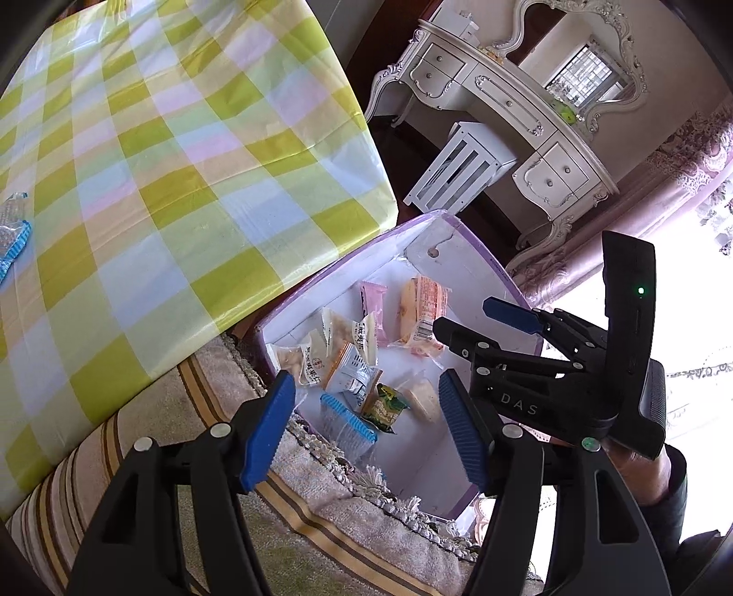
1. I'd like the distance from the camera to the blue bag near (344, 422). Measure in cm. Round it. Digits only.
25
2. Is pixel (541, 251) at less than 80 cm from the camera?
No
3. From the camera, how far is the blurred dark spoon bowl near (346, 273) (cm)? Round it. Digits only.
No blurred dark spoon bowl visible
